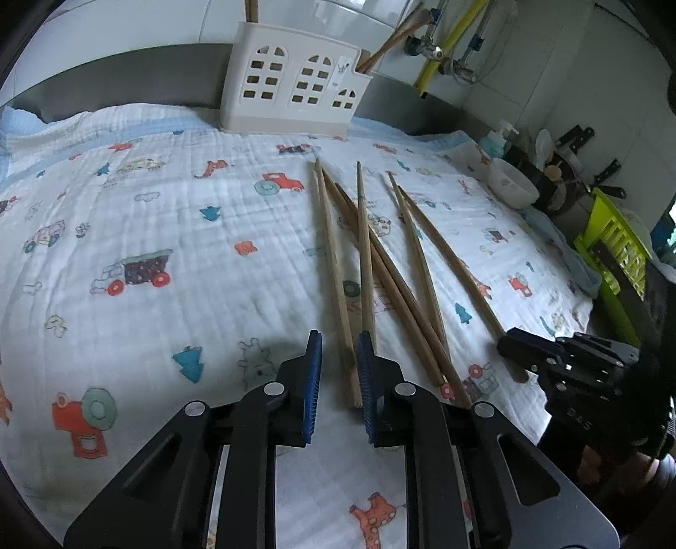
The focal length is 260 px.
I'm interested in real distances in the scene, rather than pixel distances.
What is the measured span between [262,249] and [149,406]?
0.115 m

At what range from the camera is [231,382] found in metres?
0.105

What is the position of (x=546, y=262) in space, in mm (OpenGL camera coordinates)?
(350, 18, -339)

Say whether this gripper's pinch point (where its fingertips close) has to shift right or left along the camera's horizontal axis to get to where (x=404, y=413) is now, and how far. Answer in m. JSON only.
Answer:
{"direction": "right", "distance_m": 0.020}

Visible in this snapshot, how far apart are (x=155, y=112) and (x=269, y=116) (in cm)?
15.9

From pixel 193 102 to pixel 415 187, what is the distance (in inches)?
13.22

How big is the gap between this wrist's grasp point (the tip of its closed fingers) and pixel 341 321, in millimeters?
15

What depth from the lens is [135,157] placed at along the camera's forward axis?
0.184 metres

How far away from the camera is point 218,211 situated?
17.1 centimetres

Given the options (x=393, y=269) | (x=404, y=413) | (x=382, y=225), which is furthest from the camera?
(x=382, y=225)

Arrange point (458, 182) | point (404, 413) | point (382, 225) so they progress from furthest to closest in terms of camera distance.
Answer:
point (458, 182) > point (382, 225) > point (404, 413)

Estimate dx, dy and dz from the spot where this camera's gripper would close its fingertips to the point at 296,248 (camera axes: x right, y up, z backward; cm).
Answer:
(-2.9, 5.1, -4.2)

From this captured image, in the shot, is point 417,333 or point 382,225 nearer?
point 417,333

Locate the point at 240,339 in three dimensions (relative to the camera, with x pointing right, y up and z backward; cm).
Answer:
(-5.0, -3.3, -12.0)

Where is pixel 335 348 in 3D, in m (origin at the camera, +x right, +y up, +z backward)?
(-0.002, -0.040, -0.133)

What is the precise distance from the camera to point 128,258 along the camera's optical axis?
121 mm

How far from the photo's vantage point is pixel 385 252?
19.1 centimetres

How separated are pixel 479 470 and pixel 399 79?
0.597 metres

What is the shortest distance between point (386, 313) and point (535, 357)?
4.67 inches

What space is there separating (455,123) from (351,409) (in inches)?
28.54

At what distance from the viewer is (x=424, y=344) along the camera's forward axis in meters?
0.148

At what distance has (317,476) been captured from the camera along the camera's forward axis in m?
0.087

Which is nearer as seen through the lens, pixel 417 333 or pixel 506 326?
pixel 417 333

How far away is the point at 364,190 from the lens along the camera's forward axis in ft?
0.833

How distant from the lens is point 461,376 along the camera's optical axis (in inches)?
5.70

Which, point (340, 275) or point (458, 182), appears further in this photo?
point (458, 182)

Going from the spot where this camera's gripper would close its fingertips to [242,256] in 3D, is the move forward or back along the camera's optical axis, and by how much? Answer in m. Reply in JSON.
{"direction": "forward", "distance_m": 0.023}
